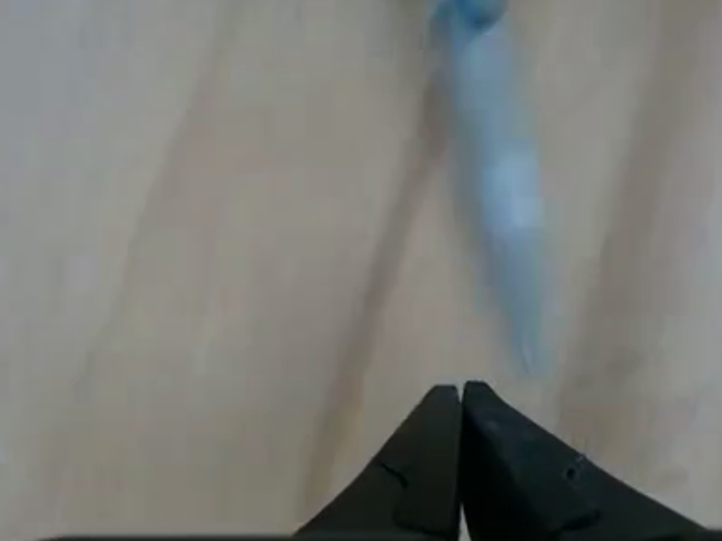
> Based on this photo, what's the distance between point [593, 132] and point [54, 69], in inches? Digits only.
4
> Camera-to-point [54, 69] range, in inches? Digits only.
5
> Give an estimate of the distance between point [678, 447] and point [95, 287]. (in inches) Digits only.
5
> Range to point [593, 132], in inches? Digits only.
5
> camera to point [501, 292] distance pls
(in inches) Digits only.
5
> I'd like the distance from the camera to point [482, 198]. (in inches) Digits only.
5
> Calculate the distance from point [482, 198] to point [124, 198]. (in inches) Digits only.
3
> Say the depth of point [124, 198]. (in inches) Digits only.
5
